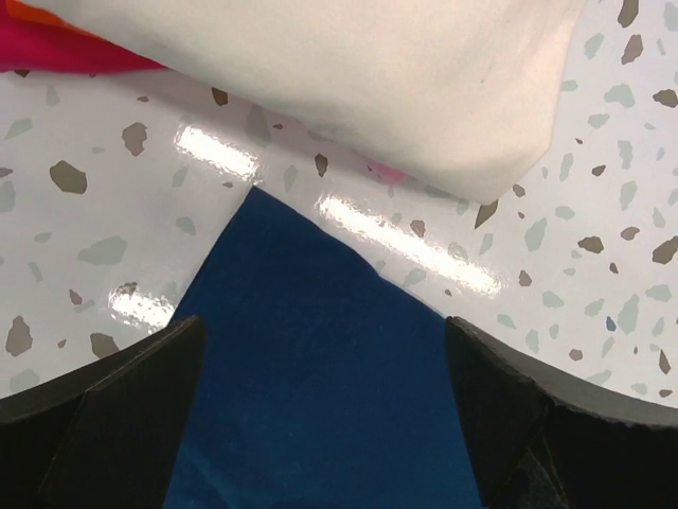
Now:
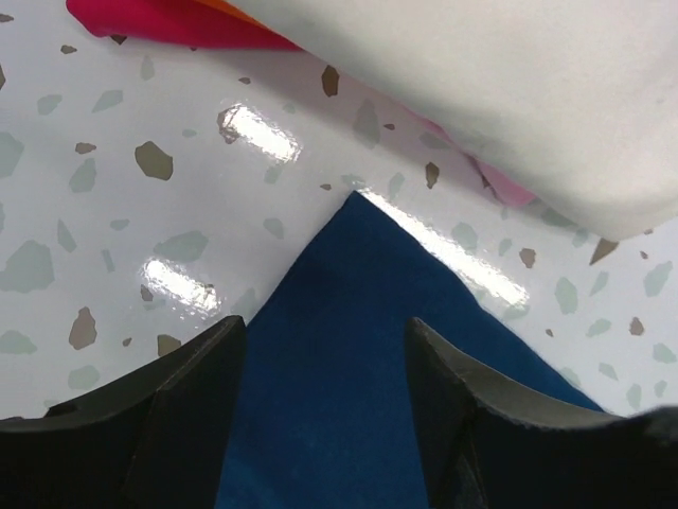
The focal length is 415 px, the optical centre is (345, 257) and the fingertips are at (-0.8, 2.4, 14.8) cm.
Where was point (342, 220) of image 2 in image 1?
[246, 212]
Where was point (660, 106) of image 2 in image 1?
[483, 85]
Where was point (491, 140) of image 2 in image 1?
[337, 126]
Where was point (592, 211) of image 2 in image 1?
[446, 178]
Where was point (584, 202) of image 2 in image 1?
[434, 170]
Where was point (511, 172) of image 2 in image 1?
[364, 151]
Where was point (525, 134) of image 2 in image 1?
[362, 117]
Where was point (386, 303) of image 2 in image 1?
[295, 283]
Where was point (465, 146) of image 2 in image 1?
[321, 133]
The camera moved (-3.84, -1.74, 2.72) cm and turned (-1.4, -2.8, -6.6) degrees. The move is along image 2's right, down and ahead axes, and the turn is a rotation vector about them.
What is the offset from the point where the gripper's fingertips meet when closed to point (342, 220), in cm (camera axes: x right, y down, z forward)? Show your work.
Same point in image 1: (246, 212)
Lens distortion: small
Corrected for the turn = (246, 212) rotated by (1.4, 2.8, 6.6) degrees = (273, 192)
Shift in x = 273 - 342 = -69 px
Pixels from centre = 273 - 345 = -72 px
Depth = (focal length * move right - pixels from centre * move ahead) / shift = (415 * (-3.84) - (-72) * 2.72) / (-69) = (-1593.6 - (-195.84)) / (-69) = -1397.76 / (-69) = 20.3 cm
Right of the camera = (x - centre x) * depth / focal length = (342 - 345) * 20.3 / 415 = -0.1 cm
Down from the camera = (y - centre y) * depth / focal length = (220 - 257) * 20.3 / 415 = -1.8 cm
Offset = (right, down, depth) - fingertips = (-0.1, -1.8, 20.3) - (-0.8, 2.4, 14.8) = (0.7, -4.2, 5.5) cm
If I closed now, would that point be between the fingertips? no
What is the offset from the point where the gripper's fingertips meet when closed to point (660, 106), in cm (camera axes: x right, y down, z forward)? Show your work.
Same point in image 1: (483, 85)
Lens distortion: small
Corrected for the turn = (483, 85) rotated by (1.4, 2.8, 6.6) degrees = (528, 88)
Shift in x = 528 - 660 = -132 px
Pixels from centre = 528 - 345 = 183 px
Depth = (focal length * move right - pixels from centre * move ahead) / shift = (415 * (-3.84) - 183 * 2.72) / (-132) = (-1593.6 - 497.76) / (-132) = -2091.36 / (-132) = 15.8 cm
Right of the camera: about 12.2 cm
Down from the camera: about -5.9 cm
Offset = (right, down, depth) - fingertips = (12.2, -5.9, 15.8) - (-0.8, 2.4, 14.8) = (13.0, -8.3, 1.0) cm
If I closed now, would that point be between the fingertips? no
